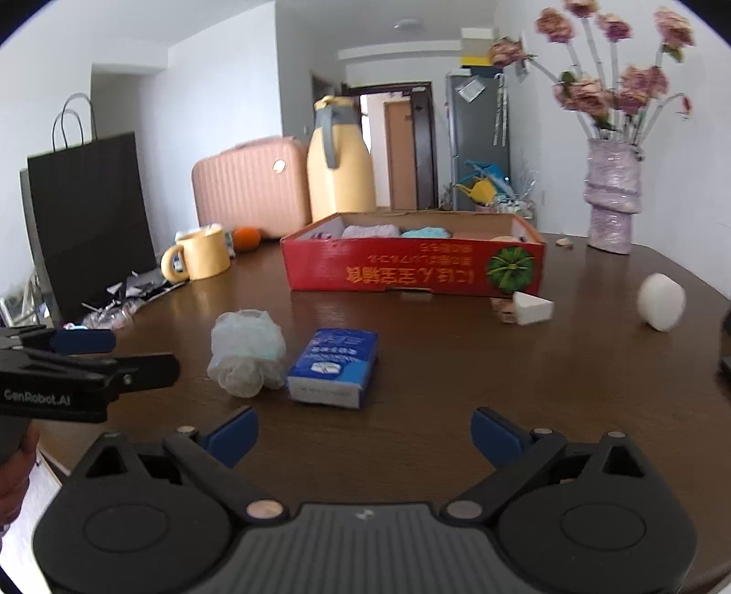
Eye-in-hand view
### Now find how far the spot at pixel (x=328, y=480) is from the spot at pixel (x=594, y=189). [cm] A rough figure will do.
about 72 cm

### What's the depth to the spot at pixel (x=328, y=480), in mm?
about 180 mm

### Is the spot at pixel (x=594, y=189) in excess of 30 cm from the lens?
yes

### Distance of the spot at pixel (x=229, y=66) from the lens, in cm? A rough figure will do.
about 229 cm

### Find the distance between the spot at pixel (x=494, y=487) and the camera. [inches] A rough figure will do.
about 3 in

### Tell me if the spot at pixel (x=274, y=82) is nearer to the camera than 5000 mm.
yes

